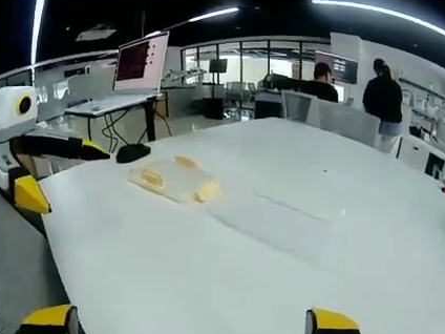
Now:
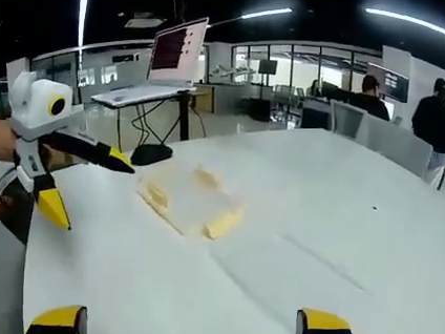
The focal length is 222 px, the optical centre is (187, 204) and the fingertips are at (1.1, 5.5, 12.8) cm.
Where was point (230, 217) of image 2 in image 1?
[214, 186]
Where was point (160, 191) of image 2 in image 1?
[154, 174]
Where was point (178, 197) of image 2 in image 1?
[169, 177]
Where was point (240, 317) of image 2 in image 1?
[244, 249]
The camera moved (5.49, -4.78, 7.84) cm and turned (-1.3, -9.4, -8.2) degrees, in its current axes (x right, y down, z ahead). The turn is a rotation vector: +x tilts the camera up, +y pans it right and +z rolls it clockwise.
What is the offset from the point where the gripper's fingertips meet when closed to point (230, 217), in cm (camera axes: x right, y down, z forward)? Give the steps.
In image 1: (214, 186)
Lens distortion: small
Corrected for the turn = (214, 186) rotated by (1.3, 9.4, 8.2) degrees = (255, 187)
Disparity in y = 187 − 217 = -30 px
Pixels from centre = 187 − 204 = -17 px
Depth = (focal length × move down − pixels from centre × move ahead) ÷ disparity = (222 × (-4.78) − (-17) × 7.84) ÷ (-30) = (-1061.16 − (-133.28)) ÷ (-30) = -927.88 ÷ (-30) = 30.9 cm
Right of the camera = (x − centre x) × depth ÷ focal length = (230 − 187) × 30.9 ÷ 222 = 6.0 cm
Down from the camera = (y − centre y) × depth ÷ focal length = (217 − 204) × 30.9 ÷ 222 = 1.8 cm
Offset = (right, down, depth) − fingertips = (6.0, 1.8, 30.9) − (1.1, 5.5, 12.8) = (4.9, -3.7, 18.1) cm
Would the fingertips close on that exact spot? no
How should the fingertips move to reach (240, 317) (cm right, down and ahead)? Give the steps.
In image 1: (244, 249)
Lens distortion: too large to triangulate
Depth ≈ 18.6 cm
Right of the camera ≈ 5.0 cm
Down from the camera ≈ 10.7 cm
Offset = (right, down, depth) − fingertips = (5.0, 10.7, 18.6) − (1.1, 5.5, 12.8) = (3.9, 5.2, 5.8) cm
Would the fingertips close on that exact spot? no
